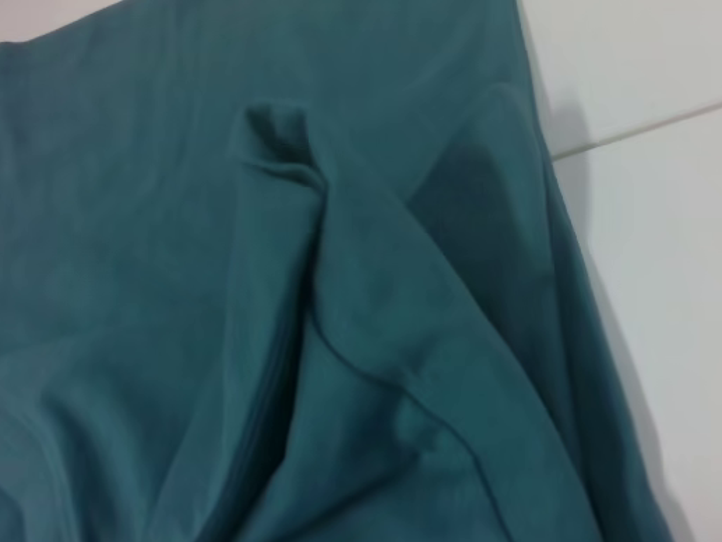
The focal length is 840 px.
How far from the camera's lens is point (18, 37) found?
0.503 meters

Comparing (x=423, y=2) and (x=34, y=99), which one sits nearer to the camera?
(x=423, y=2)

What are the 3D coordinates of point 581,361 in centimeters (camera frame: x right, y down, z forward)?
(6.4, 2.6, 24.3)

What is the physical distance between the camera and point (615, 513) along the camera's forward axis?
21.8cm

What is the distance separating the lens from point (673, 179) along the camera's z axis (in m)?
0.274

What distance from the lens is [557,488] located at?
0.215 metres

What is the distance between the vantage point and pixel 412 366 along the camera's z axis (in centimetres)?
21.6

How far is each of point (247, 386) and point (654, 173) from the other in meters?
0.152

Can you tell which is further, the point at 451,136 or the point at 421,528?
the point at 451,136

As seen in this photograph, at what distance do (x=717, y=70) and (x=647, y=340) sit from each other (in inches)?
4.31

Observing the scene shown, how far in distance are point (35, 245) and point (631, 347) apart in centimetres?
26.0

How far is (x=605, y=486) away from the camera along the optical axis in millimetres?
222

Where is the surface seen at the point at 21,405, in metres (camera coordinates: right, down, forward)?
(-0.126, 0.050, 0.323)

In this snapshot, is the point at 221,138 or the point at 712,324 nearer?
the point at 712,324

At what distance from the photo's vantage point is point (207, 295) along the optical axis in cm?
32.1

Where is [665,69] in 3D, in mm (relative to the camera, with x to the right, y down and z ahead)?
(109, -72, 302)

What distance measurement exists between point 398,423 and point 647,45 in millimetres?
176

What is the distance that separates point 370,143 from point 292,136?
0.102 meters

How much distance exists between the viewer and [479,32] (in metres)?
0.350

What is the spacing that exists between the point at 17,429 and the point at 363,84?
0.191 metres

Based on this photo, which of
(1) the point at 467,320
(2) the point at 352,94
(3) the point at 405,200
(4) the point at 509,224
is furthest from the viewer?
(2) the point at 352,94

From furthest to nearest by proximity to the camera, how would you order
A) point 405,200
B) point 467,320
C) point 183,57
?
point 183,57
point 405,200
point 467,320

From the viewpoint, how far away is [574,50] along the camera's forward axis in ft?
1.067
